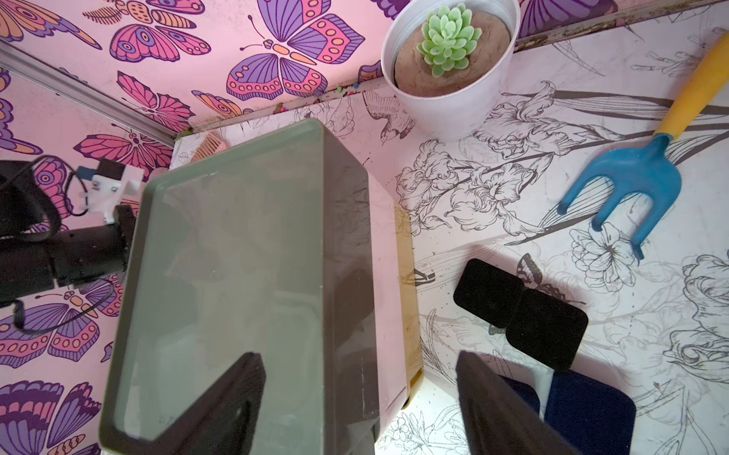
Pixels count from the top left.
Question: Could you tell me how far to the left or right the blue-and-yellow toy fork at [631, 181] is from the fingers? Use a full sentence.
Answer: The horizontal offset in the image from the tool tip to the blue-and-yellow toy fork at [631, 181] is 0.266 metres right.

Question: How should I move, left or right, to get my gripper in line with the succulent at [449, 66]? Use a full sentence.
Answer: Compared with the jaws, the succulent at [449, 66] is off to the right.

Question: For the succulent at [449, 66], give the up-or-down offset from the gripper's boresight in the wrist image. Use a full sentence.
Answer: Aligning the fingers with the succulent at [449, 66], as seen in the wrist camera, takes a vertical move of 0.104 metres up.

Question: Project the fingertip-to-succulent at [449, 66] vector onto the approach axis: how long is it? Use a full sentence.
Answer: The along-axis distance from the fingertips to the succulent at [449, 66] works out to 0.223 metres.

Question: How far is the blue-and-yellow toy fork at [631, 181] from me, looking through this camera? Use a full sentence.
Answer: The z-distance from the camera to the blue-and-yellow toy fork at [631, 181] is 0.250 metres.

